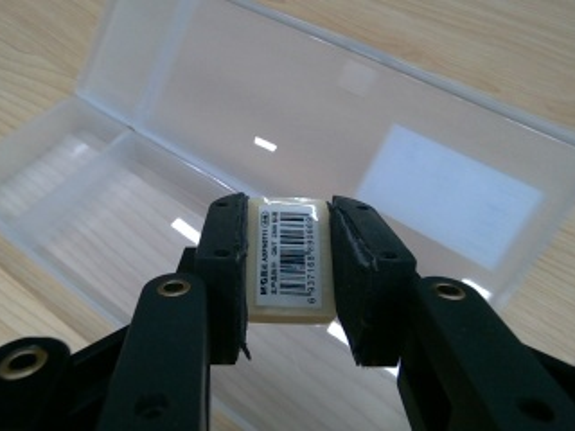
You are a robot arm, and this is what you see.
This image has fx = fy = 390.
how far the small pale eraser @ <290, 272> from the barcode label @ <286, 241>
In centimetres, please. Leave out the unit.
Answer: 0.8
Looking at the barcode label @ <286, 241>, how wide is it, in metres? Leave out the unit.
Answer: 0.014
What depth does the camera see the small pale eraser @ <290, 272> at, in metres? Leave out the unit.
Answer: 0.088
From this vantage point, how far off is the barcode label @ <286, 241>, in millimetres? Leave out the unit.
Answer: 92
